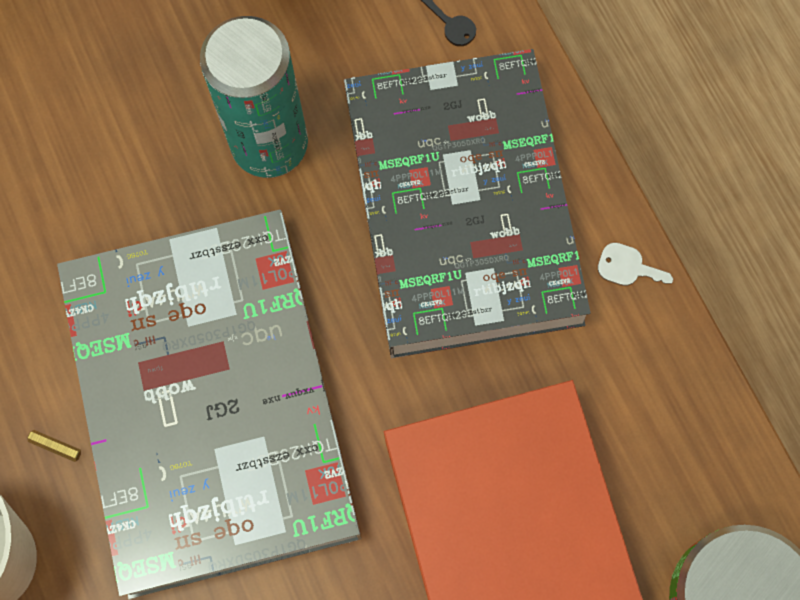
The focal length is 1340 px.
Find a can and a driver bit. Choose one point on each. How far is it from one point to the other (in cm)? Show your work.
Can: pixel (255, 95), depth: about 78.0 cm
Driver bit: pixel (54, 445), depth: about 84.7 cm
Offset across the image: about 25.1 cm
Depth offset = 84.7 - 78.0 = 6.7 cm
Total distance = sqrt(offset across the image^2 + depth offset^2) = sqrt(25.1^2 + 6.7^2) = 26.0 cm
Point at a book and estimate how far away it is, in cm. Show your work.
Position in the image: (205, 405)
Opposite edges: (160, 239), (241, 569)
Size in the image = sqrt((241 - 160)^2 + (569 - 239)^2) = 340 px
Physical size: about 21.8 cm
Distance from the camera = focal length * physical size / size in the image = 1340 * 21.8 / 340 = 85.9 cm
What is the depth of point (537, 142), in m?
0.88
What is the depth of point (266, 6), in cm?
94.2
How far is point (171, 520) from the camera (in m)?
0.81
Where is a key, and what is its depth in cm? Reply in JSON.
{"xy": [627, 266], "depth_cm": 87.8}
